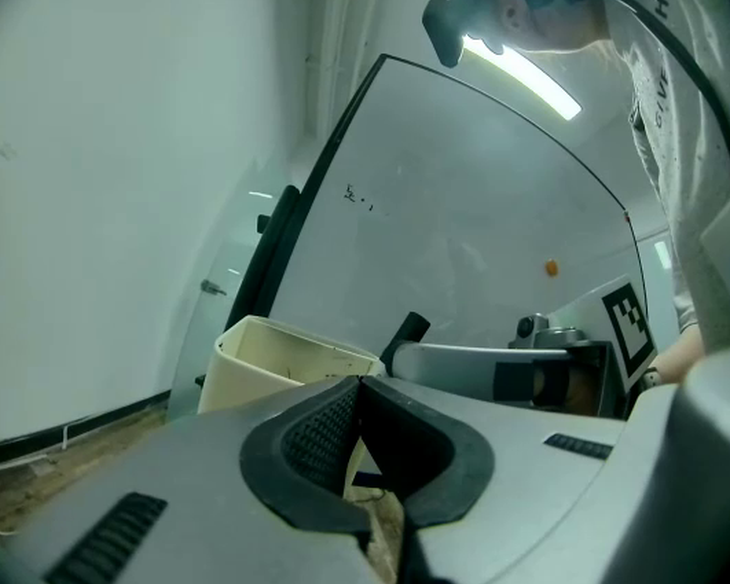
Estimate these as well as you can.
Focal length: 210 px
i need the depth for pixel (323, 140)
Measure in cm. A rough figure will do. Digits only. 216
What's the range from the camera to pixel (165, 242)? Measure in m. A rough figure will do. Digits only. 0.83
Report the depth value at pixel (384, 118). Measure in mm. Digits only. 318
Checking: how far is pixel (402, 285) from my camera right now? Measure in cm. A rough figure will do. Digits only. 26
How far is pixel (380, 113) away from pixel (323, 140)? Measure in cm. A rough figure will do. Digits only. 245
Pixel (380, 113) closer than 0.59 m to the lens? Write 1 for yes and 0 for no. 1
